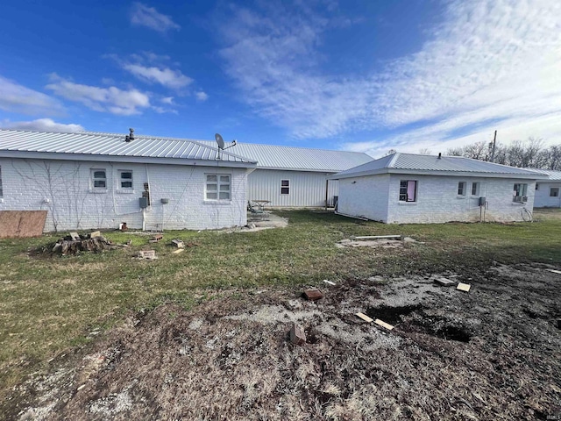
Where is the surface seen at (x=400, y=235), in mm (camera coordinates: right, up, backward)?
(4226, -882, -8938)

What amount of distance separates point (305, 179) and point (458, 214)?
36.0ft

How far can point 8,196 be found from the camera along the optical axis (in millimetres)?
8859

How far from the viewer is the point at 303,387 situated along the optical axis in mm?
2146

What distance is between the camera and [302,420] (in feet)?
6.00

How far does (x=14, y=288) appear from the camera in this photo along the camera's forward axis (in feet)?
13.2

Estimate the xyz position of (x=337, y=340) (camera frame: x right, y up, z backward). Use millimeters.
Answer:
(626, -1442, -2803)

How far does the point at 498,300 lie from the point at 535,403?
240cm

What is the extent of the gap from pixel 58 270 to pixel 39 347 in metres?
3.02

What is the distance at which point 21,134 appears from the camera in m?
10.6

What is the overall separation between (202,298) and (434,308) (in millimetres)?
3416

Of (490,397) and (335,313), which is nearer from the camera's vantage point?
(490,397)

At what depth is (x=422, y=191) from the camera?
41.8 ft

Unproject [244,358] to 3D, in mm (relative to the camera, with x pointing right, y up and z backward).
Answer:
(-349, -1452, -2488)

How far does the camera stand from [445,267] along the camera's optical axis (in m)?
5.62

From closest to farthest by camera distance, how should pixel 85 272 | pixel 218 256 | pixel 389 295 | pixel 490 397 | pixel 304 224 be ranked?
pixel 490 397 → pixel 389 295 → pixel 85 272 → pixel 218 256 → pixel 304 224

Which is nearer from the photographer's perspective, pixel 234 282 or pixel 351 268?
pixel 234 282

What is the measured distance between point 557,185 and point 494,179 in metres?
19.5

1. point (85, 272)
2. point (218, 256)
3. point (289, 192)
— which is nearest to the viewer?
point (85, 272)

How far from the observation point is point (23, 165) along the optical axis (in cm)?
887

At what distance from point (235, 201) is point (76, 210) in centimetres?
572

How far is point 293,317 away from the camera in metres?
3.32

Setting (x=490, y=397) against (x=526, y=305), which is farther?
(x=526, y=305)
